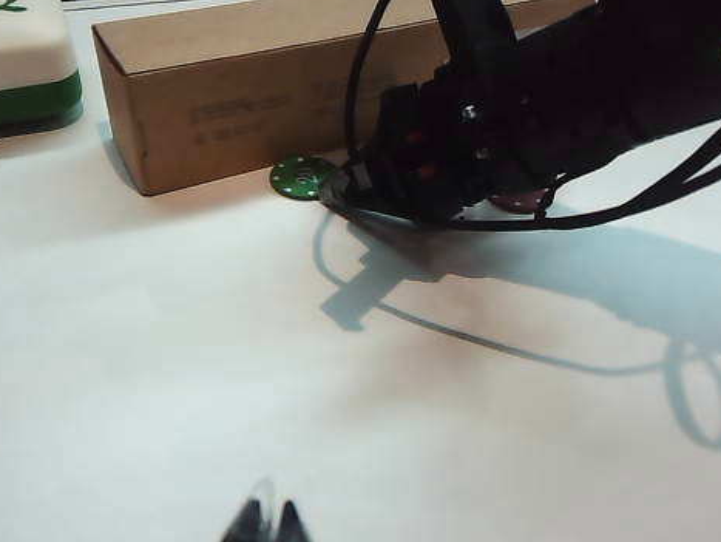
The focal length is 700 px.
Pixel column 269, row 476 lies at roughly 242 mm from the camera.
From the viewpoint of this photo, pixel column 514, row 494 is 244 mm away.
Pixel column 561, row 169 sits 275 mm from the camera.
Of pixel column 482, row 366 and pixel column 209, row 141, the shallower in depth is pixel column 482, row 366.
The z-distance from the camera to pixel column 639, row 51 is 235 mm.
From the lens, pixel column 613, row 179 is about 392 mm away.
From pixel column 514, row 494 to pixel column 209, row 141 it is 221 mm.
